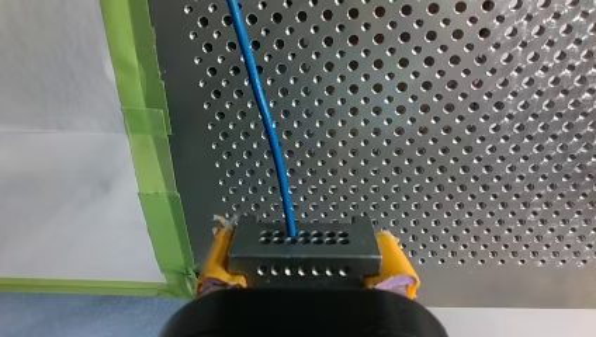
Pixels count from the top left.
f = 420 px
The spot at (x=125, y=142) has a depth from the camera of 39.7 cm.
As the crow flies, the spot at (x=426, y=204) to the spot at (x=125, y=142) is 28.8 cm.
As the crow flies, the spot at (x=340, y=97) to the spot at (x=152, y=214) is 22.9 cm.
